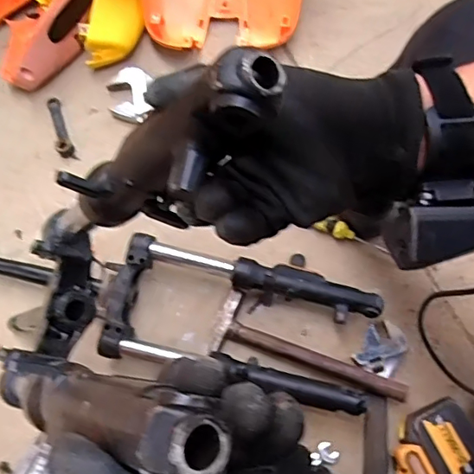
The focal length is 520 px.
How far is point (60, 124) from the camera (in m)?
0.89
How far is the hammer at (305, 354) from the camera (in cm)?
73.0
